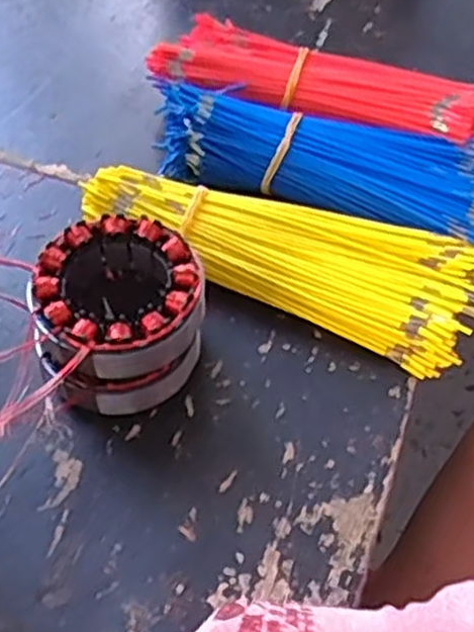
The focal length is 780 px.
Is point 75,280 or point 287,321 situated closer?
point 75,280

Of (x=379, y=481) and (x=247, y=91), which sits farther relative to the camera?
(x=247, y=91)

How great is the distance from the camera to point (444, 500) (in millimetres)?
534

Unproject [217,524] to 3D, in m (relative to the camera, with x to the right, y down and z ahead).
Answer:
(-0.010, 0.107, 0.399)

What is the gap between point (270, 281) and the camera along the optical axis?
464 mm

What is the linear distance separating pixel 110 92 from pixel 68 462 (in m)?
0.310

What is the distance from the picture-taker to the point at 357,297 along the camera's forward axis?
454mm

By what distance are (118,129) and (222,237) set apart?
154 mm

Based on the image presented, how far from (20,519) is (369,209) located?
28.0 centimetres

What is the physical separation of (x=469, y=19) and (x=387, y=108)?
20.6 cm

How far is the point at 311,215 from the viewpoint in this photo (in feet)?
1.598

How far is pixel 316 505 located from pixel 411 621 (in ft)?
0.388

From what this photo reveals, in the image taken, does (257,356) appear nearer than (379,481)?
No

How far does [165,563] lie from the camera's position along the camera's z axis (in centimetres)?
38.6

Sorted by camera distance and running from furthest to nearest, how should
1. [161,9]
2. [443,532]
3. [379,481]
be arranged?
[161,9]
[443,532]
[379,481]

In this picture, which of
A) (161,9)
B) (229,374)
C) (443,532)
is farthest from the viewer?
(161,9)

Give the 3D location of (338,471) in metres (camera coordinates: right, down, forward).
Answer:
(0.055, 0.084, 0.415)

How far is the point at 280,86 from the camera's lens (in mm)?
562

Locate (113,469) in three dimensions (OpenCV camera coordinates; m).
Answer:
(-0.066, 0.082, 0.418)

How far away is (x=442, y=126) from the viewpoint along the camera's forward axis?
53.5 cm

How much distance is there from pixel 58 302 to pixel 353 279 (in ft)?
0.570

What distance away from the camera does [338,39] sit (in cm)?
65.3

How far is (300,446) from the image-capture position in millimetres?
424
